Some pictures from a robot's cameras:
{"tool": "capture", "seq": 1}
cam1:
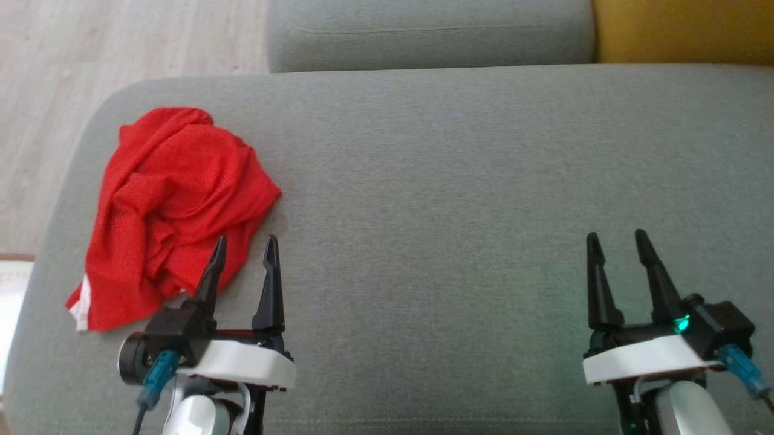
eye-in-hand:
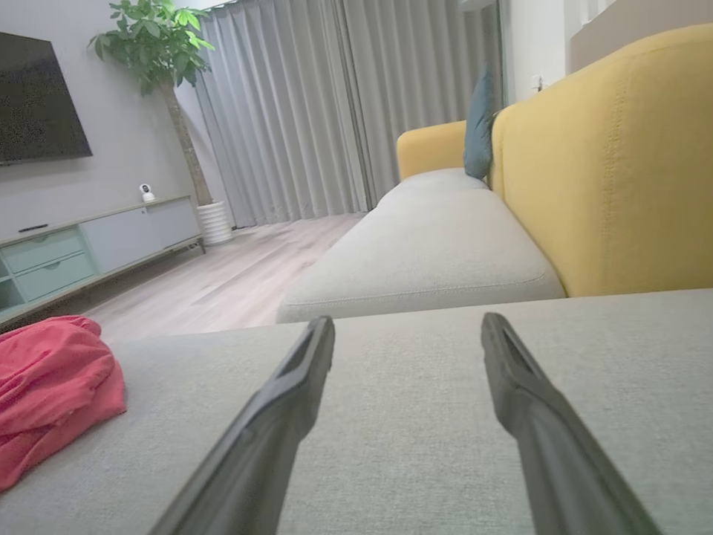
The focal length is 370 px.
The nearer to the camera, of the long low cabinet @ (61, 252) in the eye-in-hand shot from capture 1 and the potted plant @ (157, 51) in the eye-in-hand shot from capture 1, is the long low cabinet.
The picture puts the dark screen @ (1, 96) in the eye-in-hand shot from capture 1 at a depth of 2.24 metres.
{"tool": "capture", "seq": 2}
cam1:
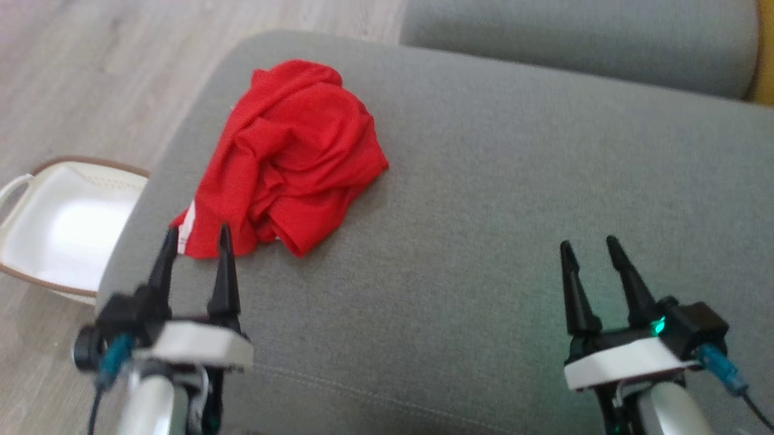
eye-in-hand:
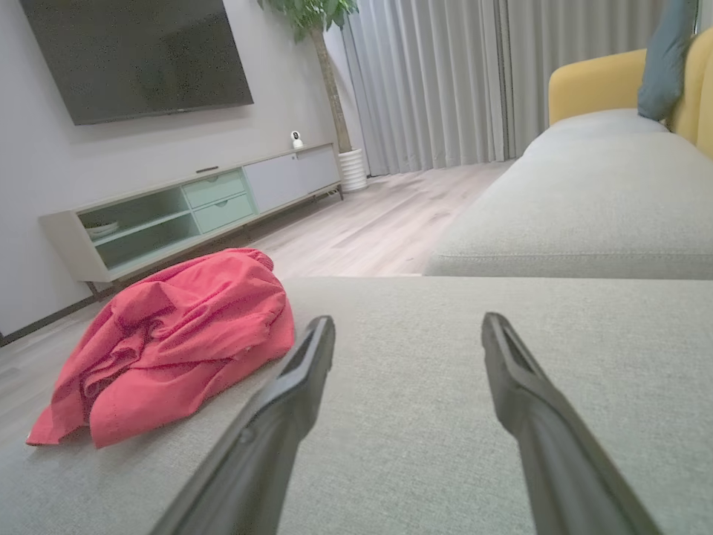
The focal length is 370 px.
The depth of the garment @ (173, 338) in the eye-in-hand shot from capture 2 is 0.33 metres.
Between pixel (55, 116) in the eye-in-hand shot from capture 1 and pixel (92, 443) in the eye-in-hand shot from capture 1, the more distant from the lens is pixel (55, 116) in the eye-in-hand shot from capture 1.
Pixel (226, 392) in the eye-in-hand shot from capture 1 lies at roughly 0.37 metres from the camera.
